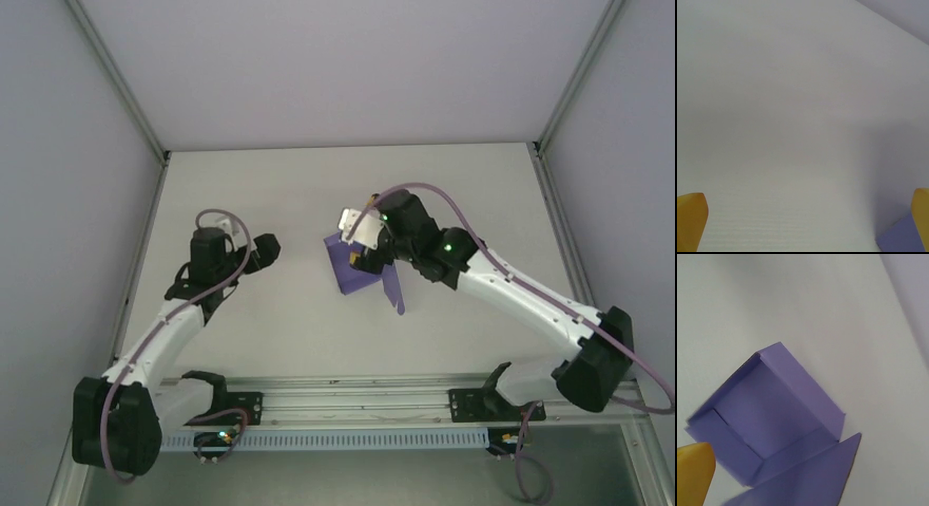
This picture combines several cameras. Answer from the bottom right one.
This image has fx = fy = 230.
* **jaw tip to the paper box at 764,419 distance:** 23 centimeters
